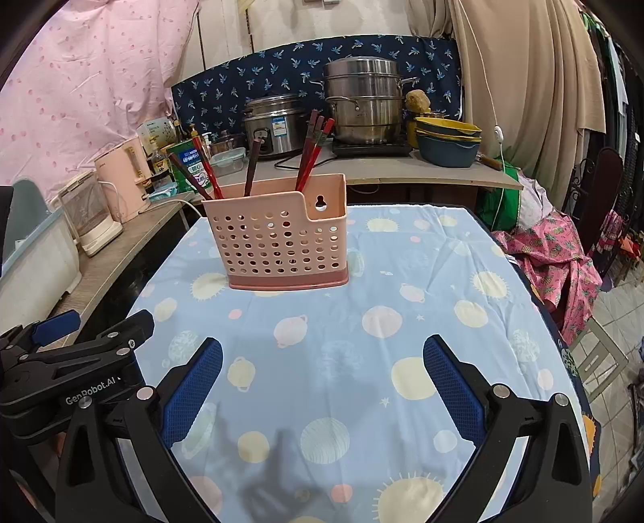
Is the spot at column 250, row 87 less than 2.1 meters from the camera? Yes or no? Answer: yes
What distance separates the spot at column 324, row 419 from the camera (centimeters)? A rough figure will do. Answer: 21 centimeters
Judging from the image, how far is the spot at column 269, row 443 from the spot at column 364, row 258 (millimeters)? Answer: 301 millimeters
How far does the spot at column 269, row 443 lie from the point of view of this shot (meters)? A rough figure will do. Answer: 0.19 meters
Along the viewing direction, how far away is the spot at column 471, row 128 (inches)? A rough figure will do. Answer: 26 inches
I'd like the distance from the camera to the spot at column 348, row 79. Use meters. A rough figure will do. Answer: 0.63 meters
